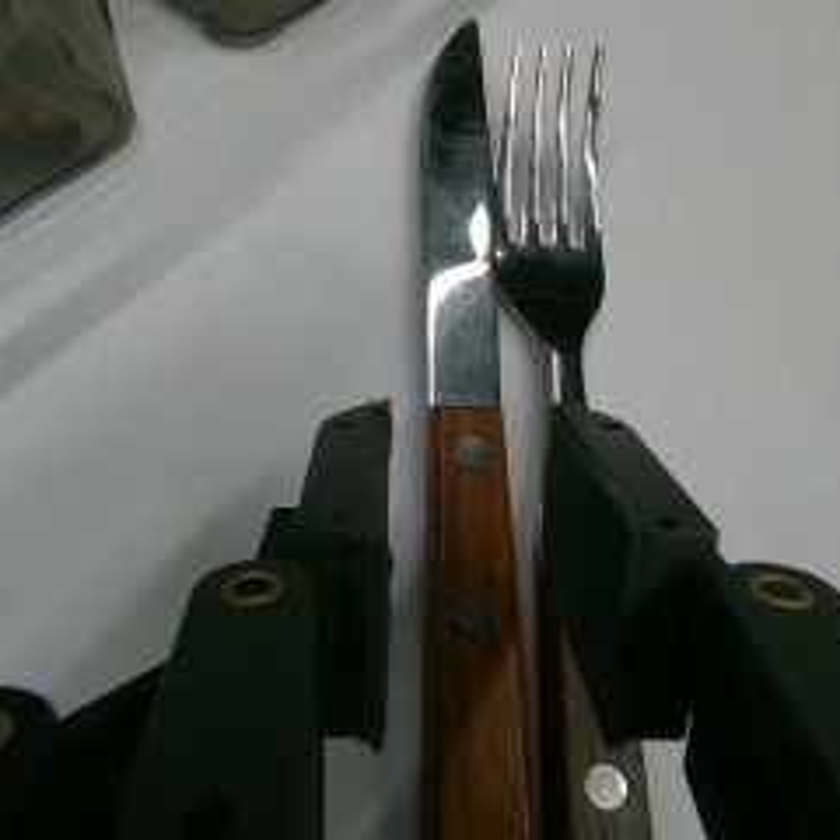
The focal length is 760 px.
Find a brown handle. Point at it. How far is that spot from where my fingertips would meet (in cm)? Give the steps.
Where the fingertips would meet: pixel (467, 469), depth ≈ 11.4 cm
Brown handle: pixel (477, 757), depth ≈ 9.3 cm
Ahead = object depth - fingertip depth = 9.3 - 11.4 = -2.1 cm
Right of the fingertips ≈ 0.0 cm
Down from the fingertips ≈ 3.4 cm
Distance = √(ahead² + right² + down²) = √((-2.1)² + 0.0² + 3.4²) = 4.0 cm
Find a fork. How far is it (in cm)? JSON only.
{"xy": [547, 218], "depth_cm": 16.4}
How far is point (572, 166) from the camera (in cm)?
17.2
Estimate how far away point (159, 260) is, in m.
0.150
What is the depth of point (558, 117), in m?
0.179
